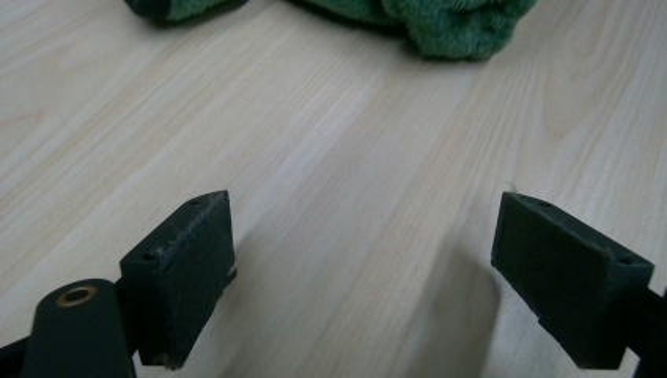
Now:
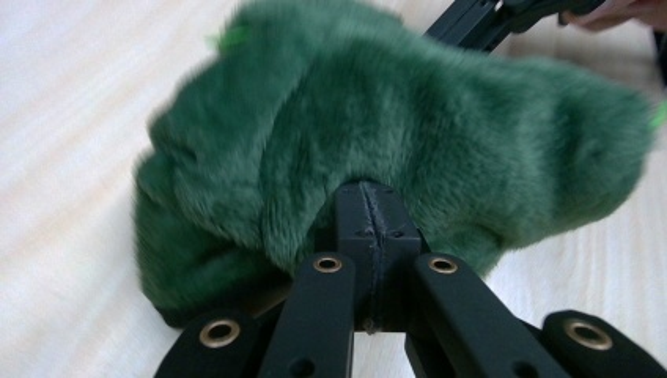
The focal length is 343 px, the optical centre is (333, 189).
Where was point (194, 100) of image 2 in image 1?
out of view
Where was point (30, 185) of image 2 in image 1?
out of view
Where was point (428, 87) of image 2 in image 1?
moved
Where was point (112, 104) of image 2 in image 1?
out of view
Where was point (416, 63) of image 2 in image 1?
moved
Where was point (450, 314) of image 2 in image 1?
on the gripper
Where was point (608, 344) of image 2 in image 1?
on the gripper
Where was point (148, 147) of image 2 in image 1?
out of view
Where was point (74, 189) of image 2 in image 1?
out of view
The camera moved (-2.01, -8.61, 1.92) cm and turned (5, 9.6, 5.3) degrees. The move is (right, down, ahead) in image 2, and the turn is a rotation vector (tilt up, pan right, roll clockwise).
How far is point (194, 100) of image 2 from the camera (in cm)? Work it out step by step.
In image 1: out of view, so can't triangulate
Depth ≈ 9.0 cm
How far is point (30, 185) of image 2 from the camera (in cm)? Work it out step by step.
In image 1: out of view, so can't triangulate
Depth ≈ 14.1 cm
